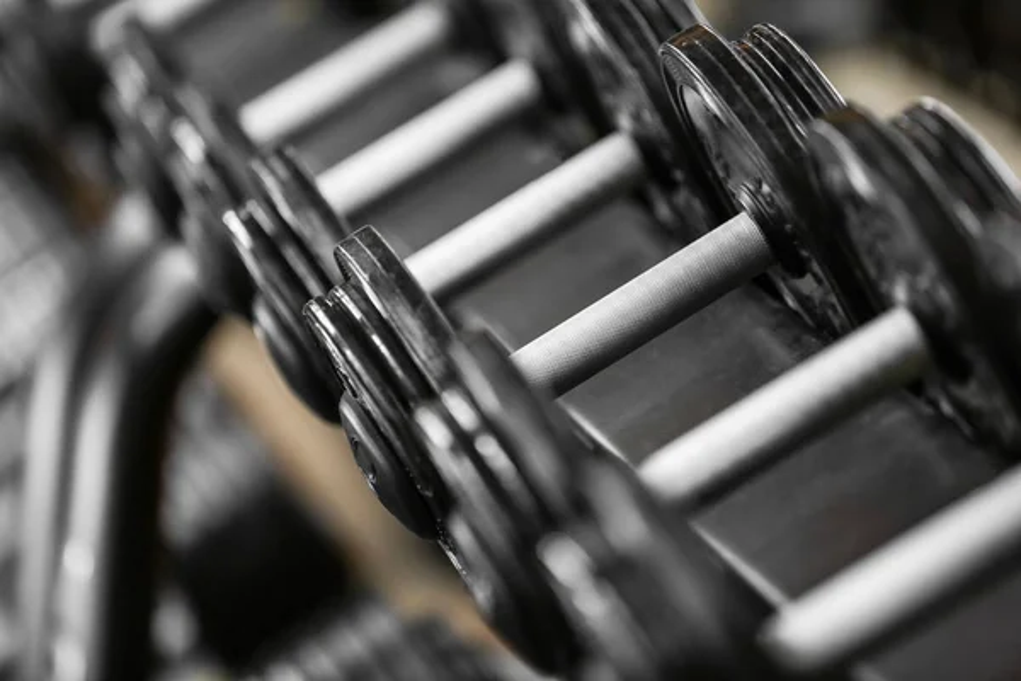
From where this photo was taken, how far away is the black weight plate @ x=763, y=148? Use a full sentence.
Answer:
From the lens, the black weight plate @ x=763, y=148 is about 37.4 in away.
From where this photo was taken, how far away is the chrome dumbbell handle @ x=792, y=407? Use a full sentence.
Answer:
From the lens, the chrome dumbbell handle @ x=792, y=407 is about 37.3 in away.
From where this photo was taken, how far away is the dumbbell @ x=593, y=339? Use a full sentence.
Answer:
From the lens, the dumbbell @ x=593, y=339 is about 39.9 in away.
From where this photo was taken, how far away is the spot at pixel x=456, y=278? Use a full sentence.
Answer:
From the lens, the spot at pixel x=456, y=278 is about 42.5 in away.
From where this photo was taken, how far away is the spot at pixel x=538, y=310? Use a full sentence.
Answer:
From the lens, the spot at pixel x=538, y=310 is about 44.2 in away.
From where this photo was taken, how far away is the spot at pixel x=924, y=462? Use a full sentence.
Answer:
From the lens, the spot at pixel x=924, y=462 is about 39.0 in away.
